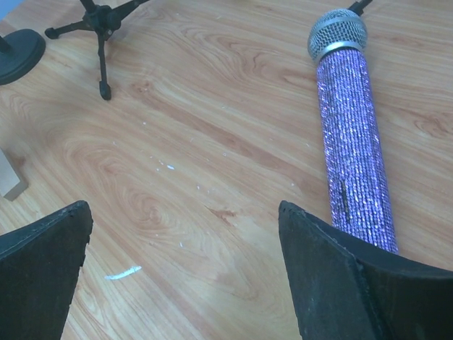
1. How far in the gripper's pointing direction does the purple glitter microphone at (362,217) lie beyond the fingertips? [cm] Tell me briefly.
2.3 centimetres.
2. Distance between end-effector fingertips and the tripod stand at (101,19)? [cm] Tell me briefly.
Looks like 35.2 centimetres.
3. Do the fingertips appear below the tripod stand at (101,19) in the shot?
Yes.
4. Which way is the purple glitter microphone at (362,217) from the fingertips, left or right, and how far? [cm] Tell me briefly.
Best guess: 11.4 centimetres to the right.
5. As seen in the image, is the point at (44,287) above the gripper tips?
No.
